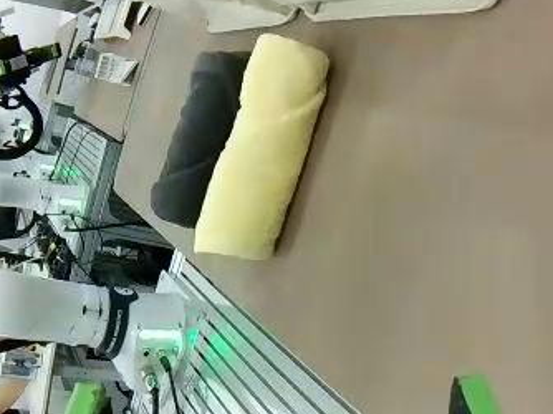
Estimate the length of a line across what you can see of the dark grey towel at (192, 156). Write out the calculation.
Real size ≈ 20.7 cm
Edge pixels: (170, 221), (228, 54)
Size in pixels = sqrt((228 - 170)^2 + (221 - 54)^2) = 177 px
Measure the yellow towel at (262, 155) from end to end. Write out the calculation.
Real size ≈ 20.8 cm
Edge pixels: (230, 255), (298, 44)
Size in pixels = sqrt((298 - 230)^2 + (255 - 44)^2) = 222 px
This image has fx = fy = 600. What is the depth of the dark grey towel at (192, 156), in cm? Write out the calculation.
Depth = focal length * real size / size in pixels = 600 * 20.7 / 177 = 70.2 cm
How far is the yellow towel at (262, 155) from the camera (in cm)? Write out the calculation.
Depth = focal length * real size / size in pixels = 600 * 20.8 / 222 = 56.2 cm
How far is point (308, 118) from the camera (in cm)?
55.4
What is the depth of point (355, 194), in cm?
50.5
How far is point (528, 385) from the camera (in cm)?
32.9
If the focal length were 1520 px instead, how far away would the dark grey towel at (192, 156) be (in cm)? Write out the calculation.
Depth = focal length * real size / size in pixels = 1520 * 20.7 / 177 = 177.8 cm
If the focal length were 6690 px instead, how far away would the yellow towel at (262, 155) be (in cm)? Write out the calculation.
Depth = focal length * real size / size in pixels = 6690 * 20.8 / 222 = 626.8 cm
